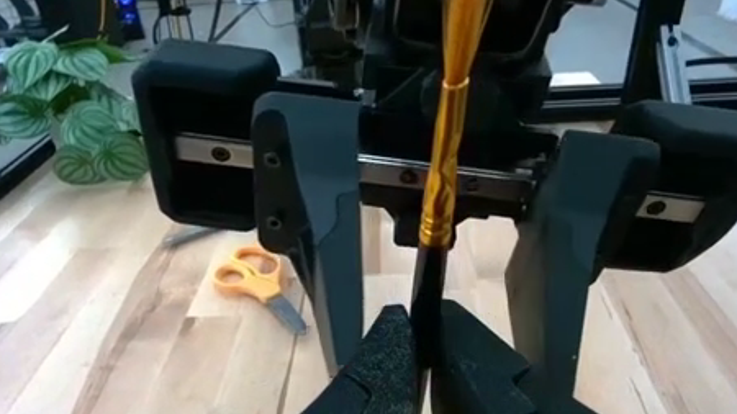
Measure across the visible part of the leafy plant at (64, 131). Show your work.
True size ~ 14.8 cm
Edge pixels: (62, 45), (66, 183)
Size in the image = sqrt((66 - 62)**2 + (183 - 45)**2) = 138 px
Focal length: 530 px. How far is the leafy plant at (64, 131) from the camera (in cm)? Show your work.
Depth = focal length * true size / size in the image = 530 * 14.8 / 138 = 56.8 cm
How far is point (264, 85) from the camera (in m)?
0.15
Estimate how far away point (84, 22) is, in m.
3.96
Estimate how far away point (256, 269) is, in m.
0.42
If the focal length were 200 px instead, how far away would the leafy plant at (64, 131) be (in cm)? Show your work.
Depth = focal length * true size / size in the image = 200 * 14.8 / 138 = 21.4 cm
